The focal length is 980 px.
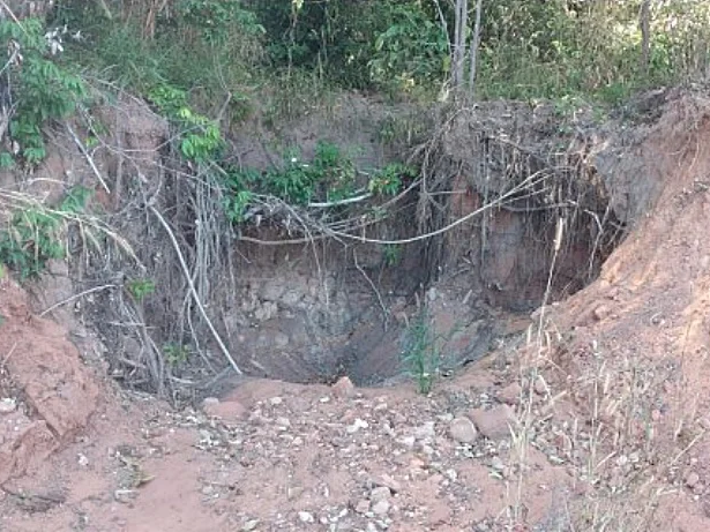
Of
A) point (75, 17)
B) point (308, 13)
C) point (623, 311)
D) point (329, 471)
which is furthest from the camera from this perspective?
point (308, 13)

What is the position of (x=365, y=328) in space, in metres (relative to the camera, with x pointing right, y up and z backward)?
(0.07, -0.41, -6.43)

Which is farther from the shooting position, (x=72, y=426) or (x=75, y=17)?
(x=75, y=17)

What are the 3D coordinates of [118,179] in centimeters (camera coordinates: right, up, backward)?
(-121, 44, -502)

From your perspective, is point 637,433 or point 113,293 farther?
point 113,293

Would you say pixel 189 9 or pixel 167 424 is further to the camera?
pixel 189 9

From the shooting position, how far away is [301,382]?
233 inches

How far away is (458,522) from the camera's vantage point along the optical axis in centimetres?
362

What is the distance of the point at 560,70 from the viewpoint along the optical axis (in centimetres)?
668

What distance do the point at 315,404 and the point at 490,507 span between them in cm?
100

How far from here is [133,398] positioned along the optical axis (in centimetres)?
442

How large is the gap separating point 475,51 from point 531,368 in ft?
8.88

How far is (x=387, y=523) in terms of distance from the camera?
3.58 meters

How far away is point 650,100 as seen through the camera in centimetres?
577

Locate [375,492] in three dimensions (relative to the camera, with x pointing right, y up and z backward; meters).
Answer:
(0.08, -0.85, -3.70)

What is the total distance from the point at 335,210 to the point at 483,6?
2189 millimetres

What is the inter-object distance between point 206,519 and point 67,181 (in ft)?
6.21

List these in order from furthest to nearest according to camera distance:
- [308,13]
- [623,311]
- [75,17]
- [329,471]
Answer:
[308,13] > [75,17] > [623,311] > [329,471]

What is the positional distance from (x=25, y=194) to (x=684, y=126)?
329 centimetres

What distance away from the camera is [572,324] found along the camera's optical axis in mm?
4694

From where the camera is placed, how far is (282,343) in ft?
20.6

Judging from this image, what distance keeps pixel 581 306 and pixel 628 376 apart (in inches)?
26.3

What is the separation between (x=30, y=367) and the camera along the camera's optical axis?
157 inches
